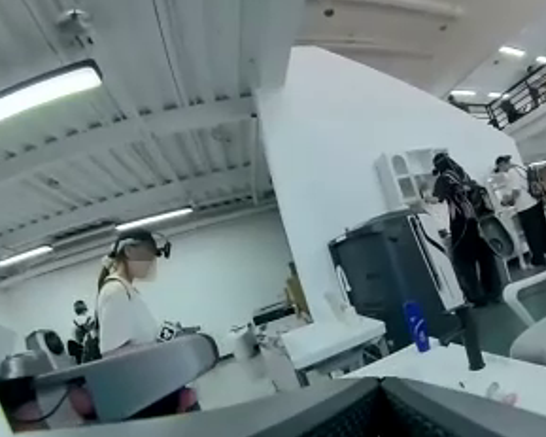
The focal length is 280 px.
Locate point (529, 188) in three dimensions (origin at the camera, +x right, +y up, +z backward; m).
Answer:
(2.983, 0.427, -2.460)

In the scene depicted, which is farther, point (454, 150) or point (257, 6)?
point (454, 150)

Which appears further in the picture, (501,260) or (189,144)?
(189,144)

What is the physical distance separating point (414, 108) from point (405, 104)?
0.481ft

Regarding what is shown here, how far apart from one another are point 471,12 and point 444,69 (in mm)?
1519

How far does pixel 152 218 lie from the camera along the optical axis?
4510 millimetres

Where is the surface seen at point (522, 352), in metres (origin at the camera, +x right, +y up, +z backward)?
(0.664, -0.387, -0.535)

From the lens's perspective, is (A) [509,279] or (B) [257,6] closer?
(B) [257,6]

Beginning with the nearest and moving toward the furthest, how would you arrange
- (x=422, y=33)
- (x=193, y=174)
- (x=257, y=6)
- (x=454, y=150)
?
(x=257, y=6)
(x=454, y=150)
(x=193, y=174)
(x=422, y=33)

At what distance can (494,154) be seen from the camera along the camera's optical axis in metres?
3.32

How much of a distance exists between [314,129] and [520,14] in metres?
5.46

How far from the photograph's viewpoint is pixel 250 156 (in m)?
3.96

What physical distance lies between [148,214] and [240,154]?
1823 mm

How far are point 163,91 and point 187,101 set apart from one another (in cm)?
24.8

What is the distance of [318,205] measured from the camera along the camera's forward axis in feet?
7.20

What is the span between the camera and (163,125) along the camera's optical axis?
103.95 inches

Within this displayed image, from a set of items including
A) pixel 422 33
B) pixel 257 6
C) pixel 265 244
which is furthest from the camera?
pixel 422 33

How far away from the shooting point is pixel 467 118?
3.46 metres

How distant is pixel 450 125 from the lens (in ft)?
11.02

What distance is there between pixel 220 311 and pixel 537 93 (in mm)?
7294

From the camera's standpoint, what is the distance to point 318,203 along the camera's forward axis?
2198 millimetres

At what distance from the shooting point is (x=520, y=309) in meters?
0.65

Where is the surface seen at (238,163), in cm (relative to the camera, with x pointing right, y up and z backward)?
(-48.2, 75.3, -412.6)
